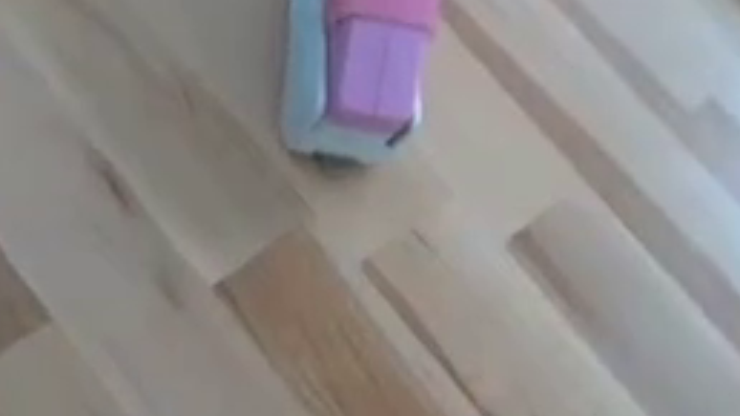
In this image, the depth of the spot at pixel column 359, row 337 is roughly 29 cm.
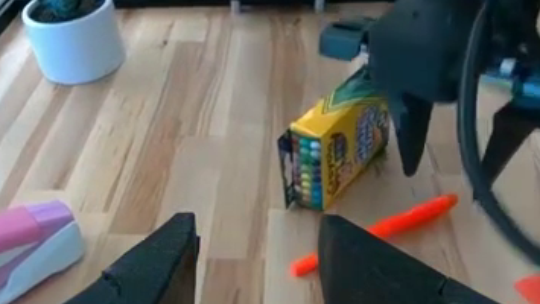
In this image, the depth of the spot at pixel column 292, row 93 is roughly 53 cm.
